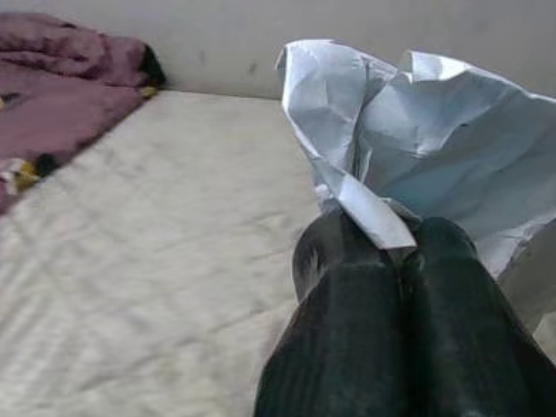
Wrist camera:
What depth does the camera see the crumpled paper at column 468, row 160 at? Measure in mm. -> approx. 109 mm
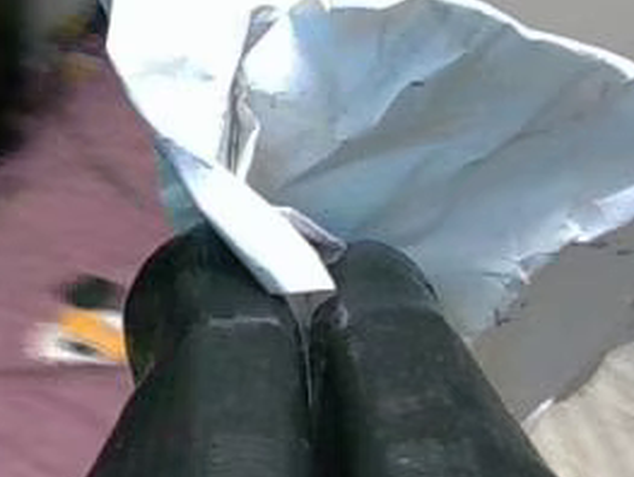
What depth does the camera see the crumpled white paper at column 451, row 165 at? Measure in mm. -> approx. 114 mm
